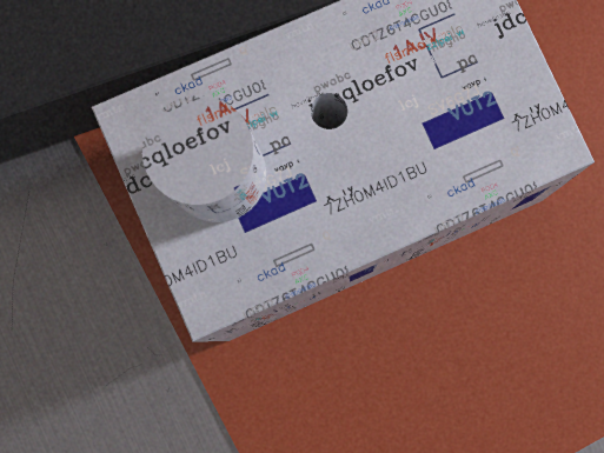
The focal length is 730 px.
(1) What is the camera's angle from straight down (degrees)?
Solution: 10
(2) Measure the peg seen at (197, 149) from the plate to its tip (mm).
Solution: 30
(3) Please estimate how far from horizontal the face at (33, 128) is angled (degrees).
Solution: 90
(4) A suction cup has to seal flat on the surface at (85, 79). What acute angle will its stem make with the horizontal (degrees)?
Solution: 89
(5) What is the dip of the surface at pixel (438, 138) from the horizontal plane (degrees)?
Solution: 0
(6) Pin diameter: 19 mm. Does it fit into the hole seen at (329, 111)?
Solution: No
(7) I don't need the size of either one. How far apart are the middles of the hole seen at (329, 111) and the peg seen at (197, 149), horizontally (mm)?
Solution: 40
